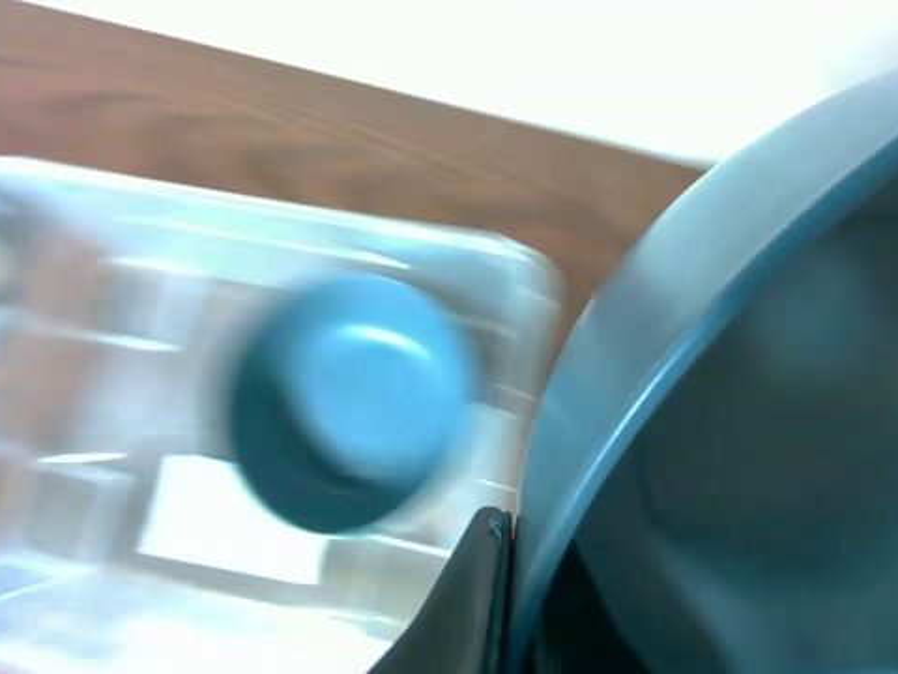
the blue bowl width - 16.8cm.
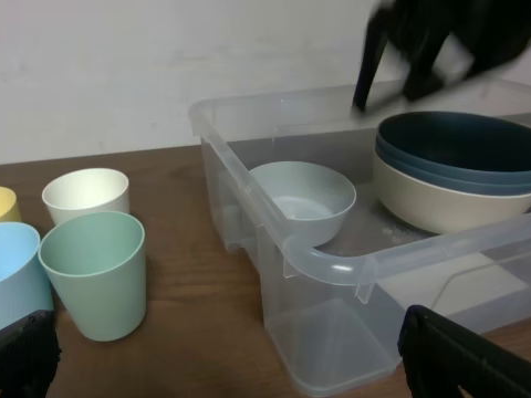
the pale green cup located at (92,253) width - 6.6cm.
